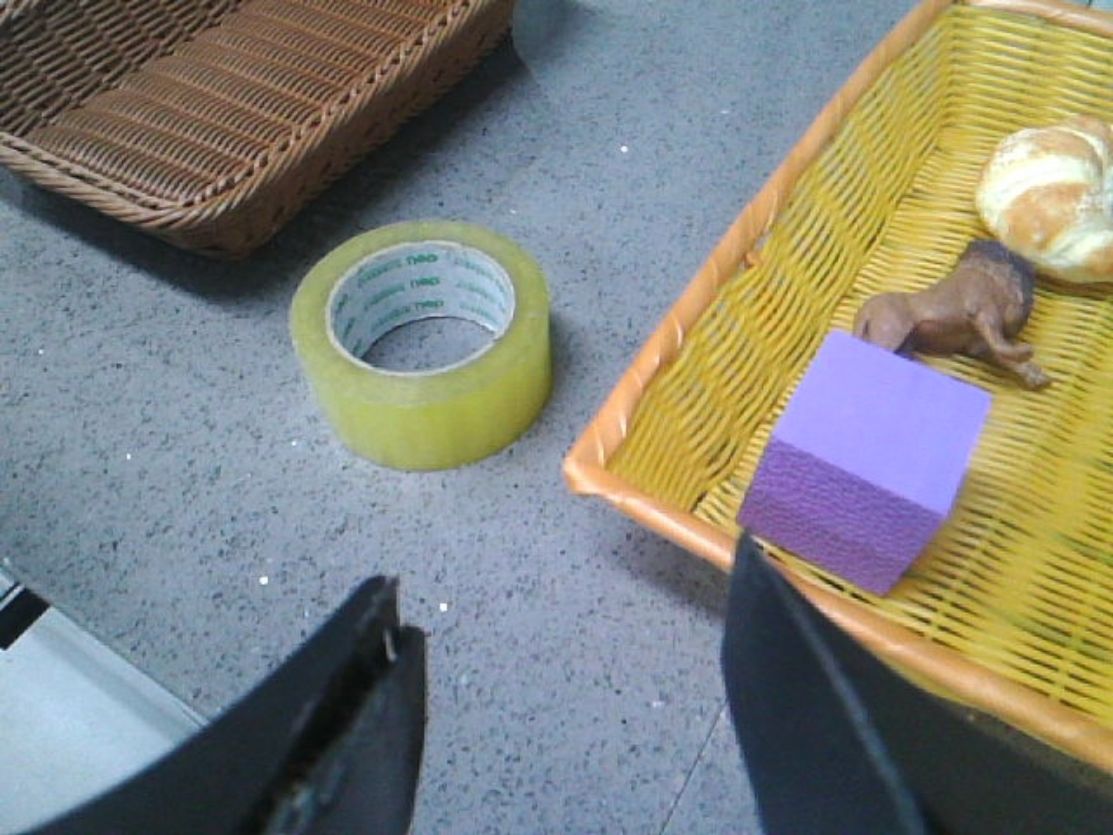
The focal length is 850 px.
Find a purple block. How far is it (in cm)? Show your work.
Pixel: (859, 474)
Edge pixels: (821, 566), (909, 360)
Apparent size = √((909 − 821)² + (566 − 360)²) = 224 px
Actual size ≈ 8.1 cm
Depth = focal length × actual size ÷ apparent size = 850 × 8.1 ÷ 224 = 30.7 cm
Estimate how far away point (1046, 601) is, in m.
0.320
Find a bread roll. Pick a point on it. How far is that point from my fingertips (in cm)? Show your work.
Where the fingertips would meet: at (572, 632), depth ≈ 11.7 cm
Bread roll: at (1046, 190), depth ≈ 39.8 cm
Forward = object depth − fingertip depth = 39.8 − 11.7 = 28.1 cm
Right of the fingertips ≈ 22.5 cm
Down from the fingertips ≈ -12.7 cm
Straight-line distance = √(forward² + right² + down²) = √(28.1² + 22.5² + (-12.7)²) = 38.2 cm
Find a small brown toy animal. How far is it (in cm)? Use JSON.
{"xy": [976, 308], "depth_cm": 37.3}
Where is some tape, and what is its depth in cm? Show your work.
Pixel: (430, 418)
Edge pixels: (294, 346), (548, 346)
Apparent size = 548 − 294 = 254 px
Actual size ≈ 10.6 cm
Depth = focal length × actual size ÷ apparent size = 850 × 10.6 ÷ 254 = 35.5 cm
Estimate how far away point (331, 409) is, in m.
0.364
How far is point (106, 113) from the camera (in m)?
0.525
